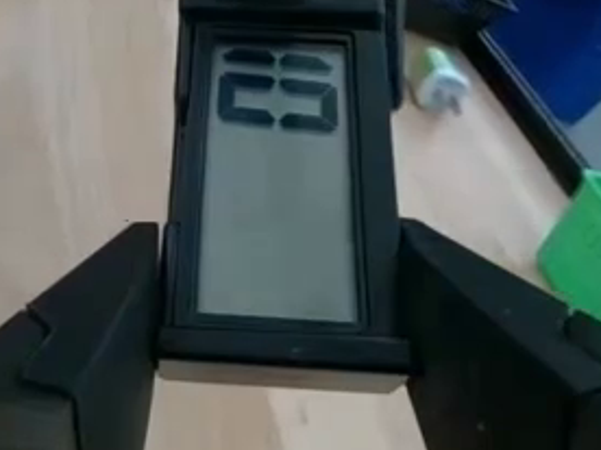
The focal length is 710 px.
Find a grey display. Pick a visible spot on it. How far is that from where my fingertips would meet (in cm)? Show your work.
Where the fingertips would meet: at (269, 248), depth ≈ 10.9 cm
Grey display: at (277, 270), depth ≈ 9.6 cm
Ahead = object depth - fingertip depth = 9.6 - 10.9 = -1.3 cm
Right of the fingertips ≈ 0.0 cm
Down from the fingertips ≈ 0.1 cm
Straight-line distance = √(ahead² + right² + down²) = √((-1.3)² + 0.0² + 0.1²) = 1.3 cm
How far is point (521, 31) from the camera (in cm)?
318.1
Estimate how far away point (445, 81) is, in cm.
45.7
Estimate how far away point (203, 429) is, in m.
0.215
